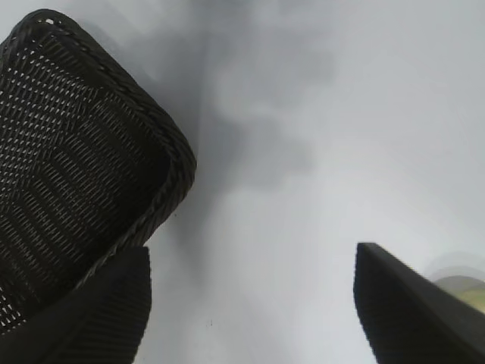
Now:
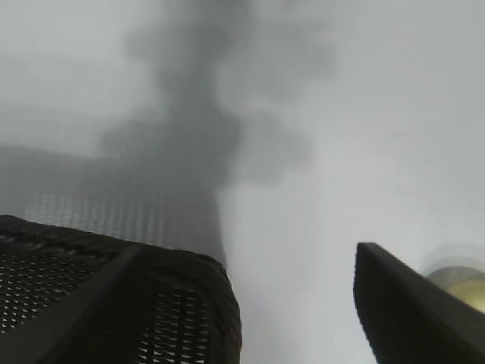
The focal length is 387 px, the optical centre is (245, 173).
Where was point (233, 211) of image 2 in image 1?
[234, 221]
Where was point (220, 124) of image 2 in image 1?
[221, 134]
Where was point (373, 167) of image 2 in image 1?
[374, 176]
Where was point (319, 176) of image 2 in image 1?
[320, 185]
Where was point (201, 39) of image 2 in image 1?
[203, 50]
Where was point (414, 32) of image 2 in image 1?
[413, 44]
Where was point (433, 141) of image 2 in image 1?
[433, 151]
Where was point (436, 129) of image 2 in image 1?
[436, 139]
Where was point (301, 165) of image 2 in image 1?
[302, 175]
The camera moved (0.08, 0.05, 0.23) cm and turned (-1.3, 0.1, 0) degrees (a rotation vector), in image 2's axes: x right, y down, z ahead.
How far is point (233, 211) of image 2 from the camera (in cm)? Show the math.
In image 1: (234, 221)
Lens distortion: small
Without the rotation = (234, 221) rotated by (1.3, -0.1, 0) degrees = (233, 212)
Shift in y = 212 - 211 = 1 px, too small to triangulate
Depth ≈ 36.0 cm
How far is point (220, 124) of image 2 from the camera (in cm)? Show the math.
In image 1: (221, 134)
Lens distortion: small
Without the rotation = (221, 134) rotated by (1.3, -0.1, 0) degrees = (220, 125)
Shift in y = 125 - 124 = 1 px, too small to triangulate
Depth ≈ 37.2 cm
